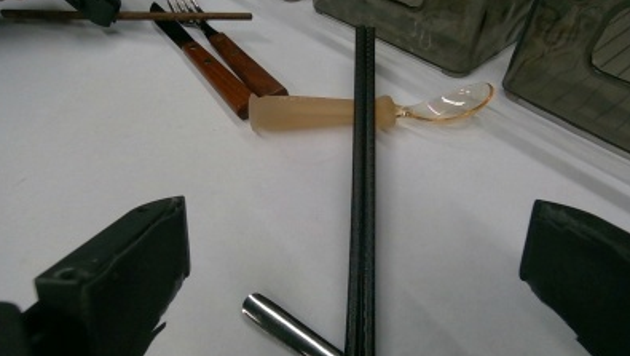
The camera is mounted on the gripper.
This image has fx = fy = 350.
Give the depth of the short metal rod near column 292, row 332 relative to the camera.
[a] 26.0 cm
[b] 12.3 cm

[b]

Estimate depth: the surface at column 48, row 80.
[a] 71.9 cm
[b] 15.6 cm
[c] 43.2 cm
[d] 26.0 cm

[d]

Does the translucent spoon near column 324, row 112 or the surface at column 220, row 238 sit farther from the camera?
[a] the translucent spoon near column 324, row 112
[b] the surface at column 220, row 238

[a]

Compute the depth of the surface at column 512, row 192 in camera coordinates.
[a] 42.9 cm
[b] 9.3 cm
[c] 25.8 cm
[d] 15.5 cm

[d]

